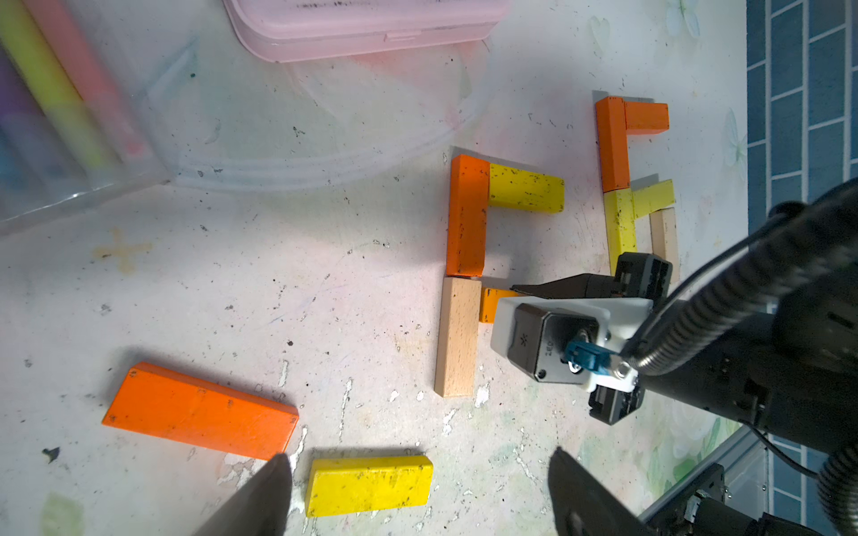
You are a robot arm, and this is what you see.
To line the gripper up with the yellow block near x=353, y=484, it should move 0.046 metres to the left and 0.119 metres down.
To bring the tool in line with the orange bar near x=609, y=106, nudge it right.
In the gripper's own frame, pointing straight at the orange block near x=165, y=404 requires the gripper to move down.
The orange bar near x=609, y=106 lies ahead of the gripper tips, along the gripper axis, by 0.294 metres.
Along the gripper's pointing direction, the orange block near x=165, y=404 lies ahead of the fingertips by 0.053 metres.
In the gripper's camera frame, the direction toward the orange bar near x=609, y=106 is up.
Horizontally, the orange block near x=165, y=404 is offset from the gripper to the left.
